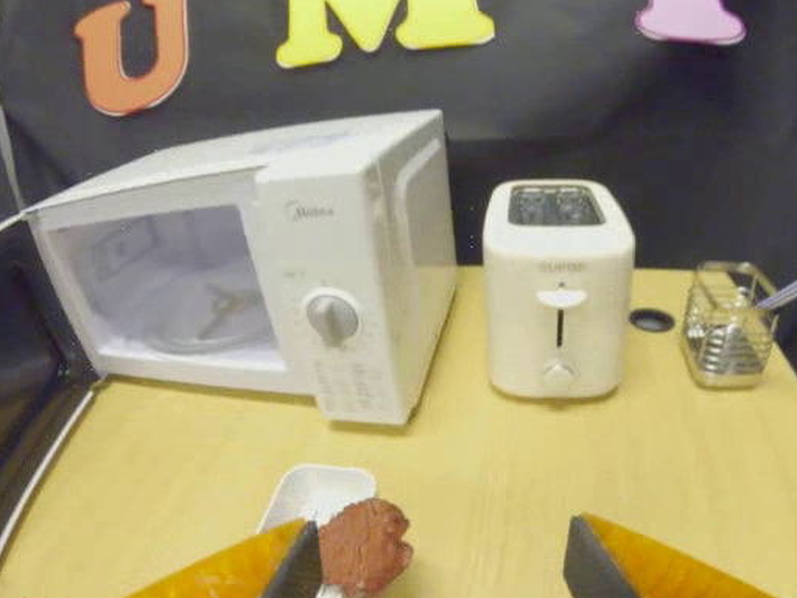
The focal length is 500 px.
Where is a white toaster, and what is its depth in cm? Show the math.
Pixel: (559, 284)
Edge pixels: (484, 290), (631, 290)
Apparent size = 631 - 484 = 147 px
Real size ~ 12.4 cm
Distance = focal length * real size / apparent size = 500 * 12.4 / 147 = 42.2 cm
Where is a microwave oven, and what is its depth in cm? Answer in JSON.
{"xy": [294, 260], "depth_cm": 35.0}
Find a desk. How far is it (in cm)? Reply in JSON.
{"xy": [514, 494], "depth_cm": 35.6}
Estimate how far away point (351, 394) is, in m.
0.412
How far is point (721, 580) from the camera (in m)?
0.093
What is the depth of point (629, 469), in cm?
36.2
